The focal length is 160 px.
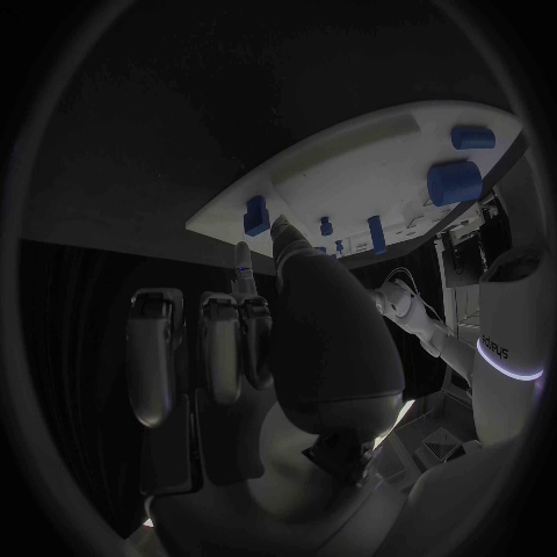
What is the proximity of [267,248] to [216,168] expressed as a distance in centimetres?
17.4

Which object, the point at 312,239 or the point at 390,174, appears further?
the point at 312,239

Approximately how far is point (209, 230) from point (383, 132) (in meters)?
0.187

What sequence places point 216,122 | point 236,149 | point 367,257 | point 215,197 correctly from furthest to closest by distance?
point 367,257
point 215,197
point 236,149
point 216,122

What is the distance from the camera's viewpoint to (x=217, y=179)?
0.383 ft

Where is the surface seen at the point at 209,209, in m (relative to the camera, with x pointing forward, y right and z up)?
(0.141, -0.065, 0.054)

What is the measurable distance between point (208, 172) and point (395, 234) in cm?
34.7

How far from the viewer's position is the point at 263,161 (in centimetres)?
11.0

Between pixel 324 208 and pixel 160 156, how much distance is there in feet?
0.473

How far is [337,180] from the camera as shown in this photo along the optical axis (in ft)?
0.346

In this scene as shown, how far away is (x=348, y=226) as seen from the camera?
191 mm

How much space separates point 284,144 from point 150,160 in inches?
3.93

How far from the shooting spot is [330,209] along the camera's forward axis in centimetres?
14.5

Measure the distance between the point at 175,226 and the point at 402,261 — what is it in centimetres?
161.5

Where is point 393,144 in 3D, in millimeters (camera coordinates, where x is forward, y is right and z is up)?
(70, 78, 70)

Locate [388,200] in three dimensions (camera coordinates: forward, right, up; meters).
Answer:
(0.135, 0.122, 0.068)

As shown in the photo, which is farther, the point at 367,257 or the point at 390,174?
the point at 367,257

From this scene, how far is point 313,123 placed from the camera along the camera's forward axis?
82 mm

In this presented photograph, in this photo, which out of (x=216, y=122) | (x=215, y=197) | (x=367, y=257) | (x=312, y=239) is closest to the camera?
(x=216, y=122)

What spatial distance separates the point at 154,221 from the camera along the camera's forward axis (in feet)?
0.464

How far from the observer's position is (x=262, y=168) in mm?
110

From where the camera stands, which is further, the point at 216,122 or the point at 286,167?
the point at 286,167

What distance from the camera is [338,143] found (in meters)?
0.084
